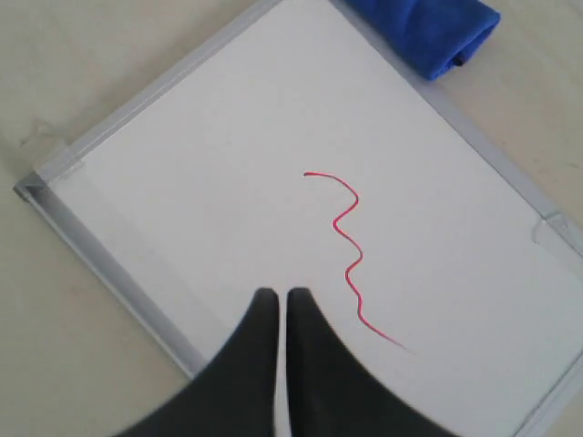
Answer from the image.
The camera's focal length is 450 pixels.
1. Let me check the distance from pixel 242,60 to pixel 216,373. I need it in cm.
33.9
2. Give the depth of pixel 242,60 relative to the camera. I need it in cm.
38.0
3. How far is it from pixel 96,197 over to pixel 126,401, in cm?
15.0
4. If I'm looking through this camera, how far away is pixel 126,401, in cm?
31.8
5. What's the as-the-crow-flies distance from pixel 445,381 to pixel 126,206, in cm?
27.7
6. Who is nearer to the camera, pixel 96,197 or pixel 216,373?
pixel 216,373
